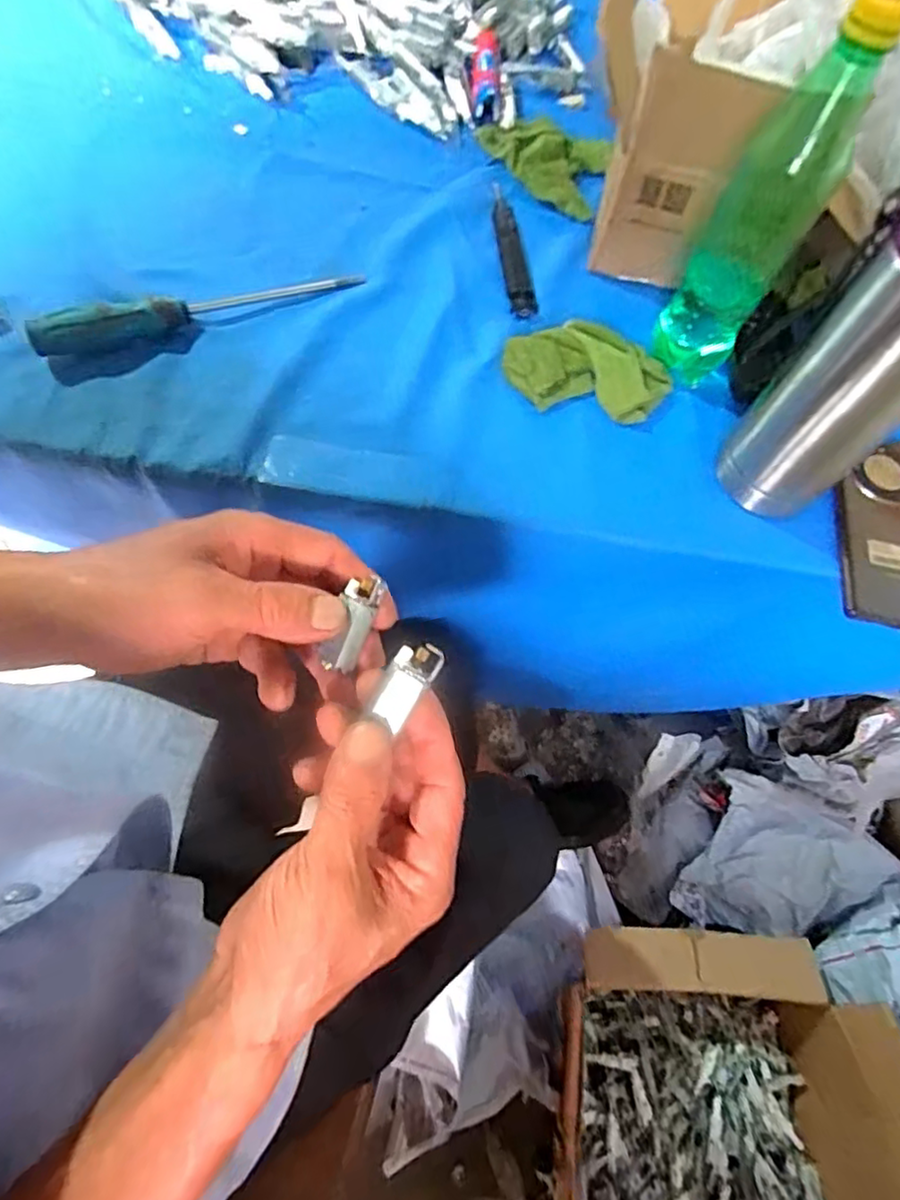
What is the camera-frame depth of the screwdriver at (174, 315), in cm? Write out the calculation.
Opposite edges: (25, 330), (365, 283)
Physical size across the line of sight ~ 25.6 cm
Size in the image = sqrt((365 - 25)**2 + (330 - 283)**2) = 343 px
Focal length ~ 630 px
Distance = focal length * physical size / size in the image = 630 * 25.6 / 343 = 47.0 cm
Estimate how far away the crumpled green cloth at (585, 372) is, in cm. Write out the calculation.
Opposite edges: (500, 355), (672, 384)
Physical size across the line of sight ~ 13.8 cm
Size in the image = sqrt((672 - 500)**2 + (384 - 355)**2) = 174 px
Distance = focal length * physical size / size in the image = 630 * 13.8 / 174 = 50.0 cm
